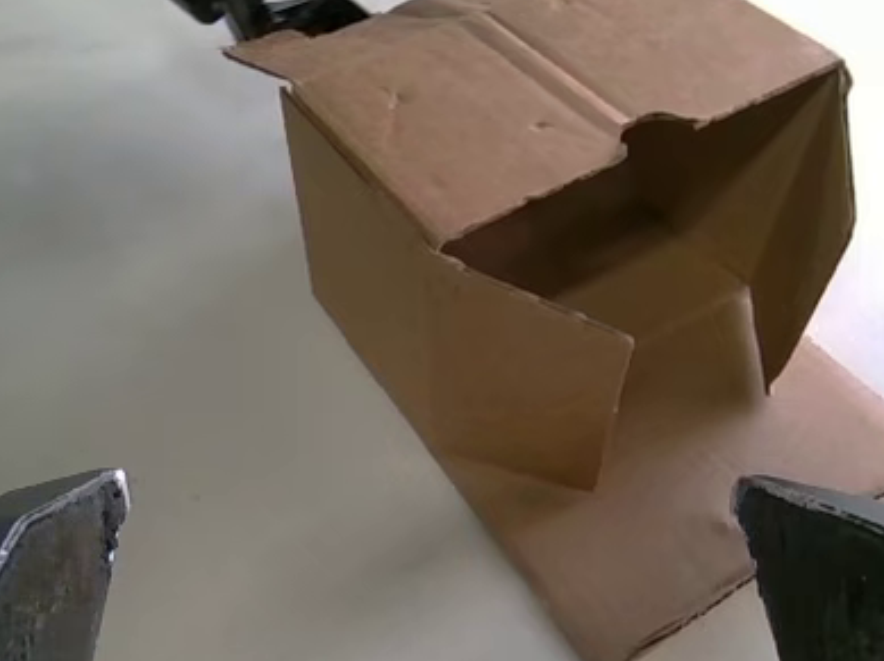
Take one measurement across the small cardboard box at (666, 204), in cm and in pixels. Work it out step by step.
Real size: about 12.8 cm
Edge pixels: (384, 387), (849, 86)
Size in the image = sqrt((849 - 384)^2 + (387 - 86)^2) = 554 px
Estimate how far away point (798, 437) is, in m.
0.22
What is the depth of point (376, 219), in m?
0.20
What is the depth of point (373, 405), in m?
0.24
